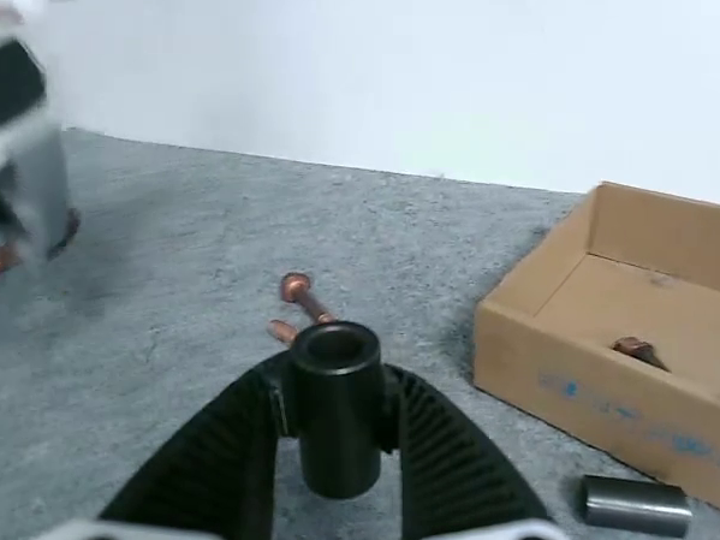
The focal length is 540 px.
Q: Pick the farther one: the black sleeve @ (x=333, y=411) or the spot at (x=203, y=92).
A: The spot at (x=203, y=92), I'd say.
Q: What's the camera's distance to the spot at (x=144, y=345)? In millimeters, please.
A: 320 mm.
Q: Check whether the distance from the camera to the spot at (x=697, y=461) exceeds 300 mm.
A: nope
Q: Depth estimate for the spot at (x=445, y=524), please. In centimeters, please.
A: It's 8.0 cm away.
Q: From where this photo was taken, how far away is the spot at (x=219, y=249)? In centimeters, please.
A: It's about 40.5 cm away.
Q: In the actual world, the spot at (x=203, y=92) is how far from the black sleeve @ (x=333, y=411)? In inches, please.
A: Estimated: 19.8 in.
